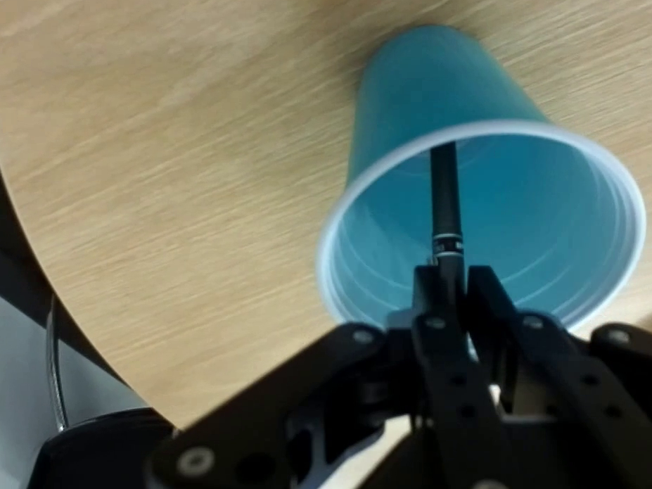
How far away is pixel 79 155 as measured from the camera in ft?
0.862

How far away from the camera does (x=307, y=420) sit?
99 mm

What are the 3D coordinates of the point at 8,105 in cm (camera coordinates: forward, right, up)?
(24.5, -14.4, 6.3)

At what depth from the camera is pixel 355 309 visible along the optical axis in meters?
0.168

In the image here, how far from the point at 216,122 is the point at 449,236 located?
137 mm

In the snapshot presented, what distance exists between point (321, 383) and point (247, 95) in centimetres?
17.2

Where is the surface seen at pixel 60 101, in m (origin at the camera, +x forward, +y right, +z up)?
(0.244, -0.120, 0.065)

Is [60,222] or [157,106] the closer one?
[157,106]

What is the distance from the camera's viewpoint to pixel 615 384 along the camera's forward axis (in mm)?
94

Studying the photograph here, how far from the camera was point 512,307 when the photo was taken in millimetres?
134

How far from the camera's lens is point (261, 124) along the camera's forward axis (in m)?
0.252

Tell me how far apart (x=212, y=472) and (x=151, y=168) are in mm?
212

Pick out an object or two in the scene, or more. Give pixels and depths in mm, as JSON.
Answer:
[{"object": "slim black pen", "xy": [444, 194], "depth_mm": 177}, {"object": "blue cup", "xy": [425, 88], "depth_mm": 159}]

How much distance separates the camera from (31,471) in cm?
116.6

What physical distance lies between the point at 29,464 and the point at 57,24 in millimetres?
1227

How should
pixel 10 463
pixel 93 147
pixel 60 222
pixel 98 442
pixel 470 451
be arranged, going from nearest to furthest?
pixel 470 451
pixel 93 147
pixel 60 222
pixel 98 442
pixel 10 463

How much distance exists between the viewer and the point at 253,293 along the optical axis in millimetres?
332

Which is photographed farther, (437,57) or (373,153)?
(437,57)
